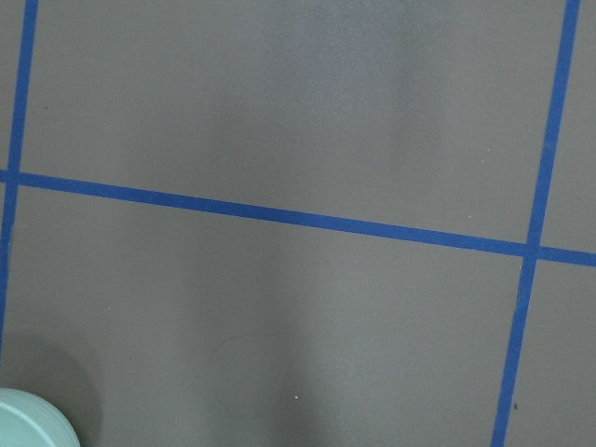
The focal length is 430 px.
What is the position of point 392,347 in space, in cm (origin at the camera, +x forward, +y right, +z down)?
(33.1, 7.3, 9.7)

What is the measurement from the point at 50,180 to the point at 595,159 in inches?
16.27

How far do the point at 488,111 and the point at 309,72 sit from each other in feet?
0.45

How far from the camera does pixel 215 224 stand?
1.084 feet

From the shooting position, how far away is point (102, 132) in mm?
330

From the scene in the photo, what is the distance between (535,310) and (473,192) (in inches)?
4.01

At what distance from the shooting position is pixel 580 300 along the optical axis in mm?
323

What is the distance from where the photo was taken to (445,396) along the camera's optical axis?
1.086 ft

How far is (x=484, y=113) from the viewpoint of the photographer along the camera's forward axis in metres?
0.32

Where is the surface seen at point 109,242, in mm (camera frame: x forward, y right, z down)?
(334, -147, 16)

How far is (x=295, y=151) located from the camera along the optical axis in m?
0.33

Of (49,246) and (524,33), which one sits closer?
(524,33)

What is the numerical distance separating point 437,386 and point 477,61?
24.7 centimetres

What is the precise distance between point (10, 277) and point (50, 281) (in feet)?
0.11

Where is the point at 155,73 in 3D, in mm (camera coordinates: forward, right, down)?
(326, -108, -113)

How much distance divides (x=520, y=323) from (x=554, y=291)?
3.5 cm

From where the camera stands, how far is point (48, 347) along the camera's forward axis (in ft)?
1.12

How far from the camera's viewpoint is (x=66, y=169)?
332 mm

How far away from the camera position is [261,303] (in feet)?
1.09
